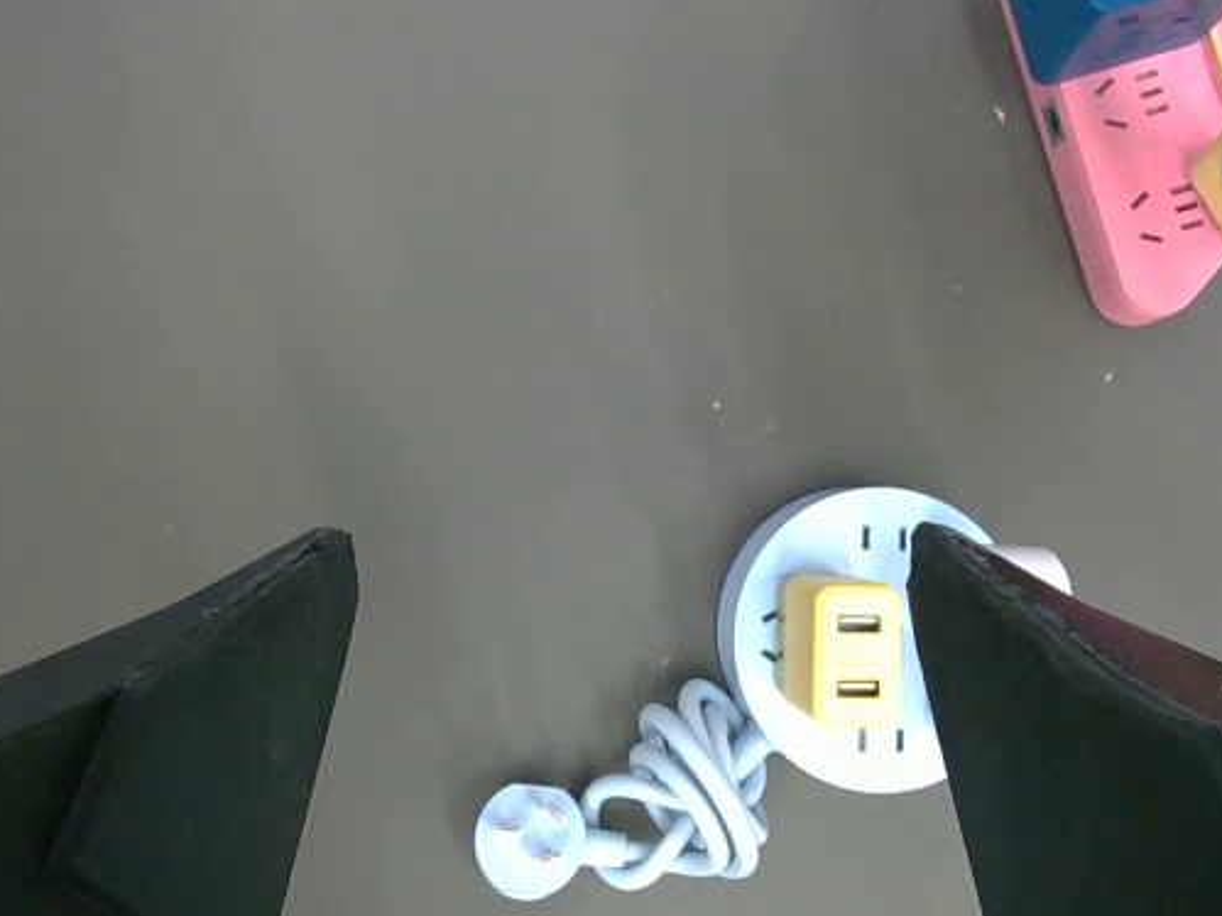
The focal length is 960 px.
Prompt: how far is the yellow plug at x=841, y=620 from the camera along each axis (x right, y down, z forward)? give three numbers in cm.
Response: (6.2, 5.4, 26.9)

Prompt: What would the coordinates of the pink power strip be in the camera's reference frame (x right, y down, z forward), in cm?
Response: (17.4, -10.2, 32.8)

